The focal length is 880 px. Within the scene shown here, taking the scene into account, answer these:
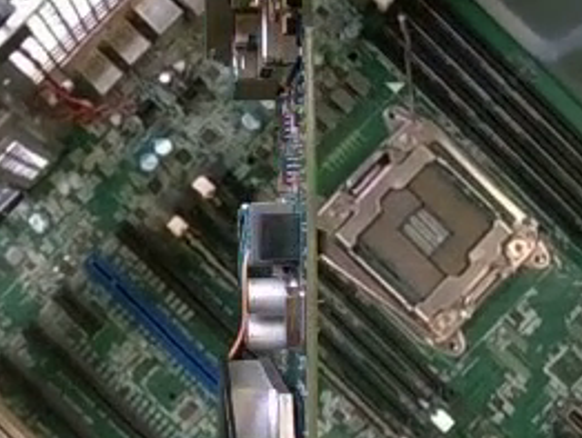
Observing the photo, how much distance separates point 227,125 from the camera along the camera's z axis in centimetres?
40.1

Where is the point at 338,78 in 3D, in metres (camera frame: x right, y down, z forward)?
(0.021, -0.063, 0.408)

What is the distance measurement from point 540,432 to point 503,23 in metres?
0.188

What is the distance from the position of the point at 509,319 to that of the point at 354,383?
0.077 meters

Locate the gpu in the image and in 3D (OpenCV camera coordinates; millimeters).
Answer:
[269,305], at (-4, 16, 161)

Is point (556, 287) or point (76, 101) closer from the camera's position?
point (76, 101)

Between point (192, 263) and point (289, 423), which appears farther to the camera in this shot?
point (192, 263)

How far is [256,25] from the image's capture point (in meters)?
0.170

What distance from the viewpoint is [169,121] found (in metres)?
0.398

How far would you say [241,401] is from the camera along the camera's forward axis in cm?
15.8

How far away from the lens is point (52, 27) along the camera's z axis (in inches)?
11.29

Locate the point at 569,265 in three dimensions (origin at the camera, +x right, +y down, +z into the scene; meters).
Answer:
(0.126, 0.022, 0.415)

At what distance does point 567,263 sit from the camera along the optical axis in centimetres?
41.4

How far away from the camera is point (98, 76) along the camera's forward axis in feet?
1.247

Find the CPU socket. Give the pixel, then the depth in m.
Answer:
(425, 227), 0.407 m

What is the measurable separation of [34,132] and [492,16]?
0.708 feet

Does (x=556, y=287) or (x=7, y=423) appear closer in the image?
(x=7, y=423)

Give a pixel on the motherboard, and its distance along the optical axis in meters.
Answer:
(536, 327), 0.412 meters

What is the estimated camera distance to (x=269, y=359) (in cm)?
16.6

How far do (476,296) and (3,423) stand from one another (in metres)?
0.220
